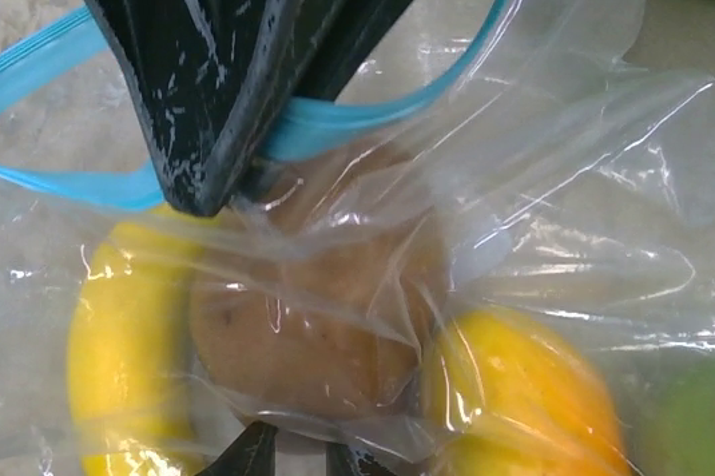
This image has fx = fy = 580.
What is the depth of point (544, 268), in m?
0.183
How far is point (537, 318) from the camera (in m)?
0.179
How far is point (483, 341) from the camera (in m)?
0.151
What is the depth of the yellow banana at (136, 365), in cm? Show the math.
True span ≈ 3.4 cm
Endpoints: (68, 366), (186, 365)
Apparent span = sqrt((186 - 68)^2 + (366 - 365)^2) = 118 px
Distance = focal length * true span / apparent span = 580 * 3.4 / 118 = 16.7 cm
